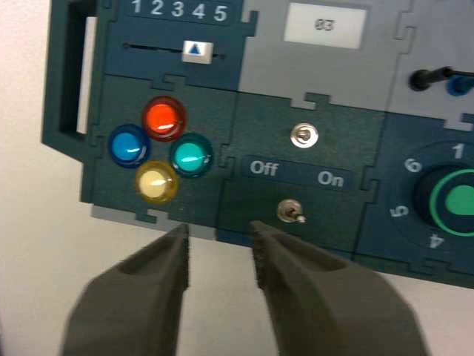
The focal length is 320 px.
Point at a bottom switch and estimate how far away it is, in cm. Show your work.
Position in the image: (288, 213)
Edge pixels: (276, 211), (302, 211)
Size in pixels = 302 - 276 = 26 px
Real size ≈ 1.8 cm
Depth = focal length * real size / size in pixels = 320 * 1.8 / 26 = 22.2 cm
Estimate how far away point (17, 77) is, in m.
0.342
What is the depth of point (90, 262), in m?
0.363
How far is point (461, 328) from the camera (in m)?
0.311
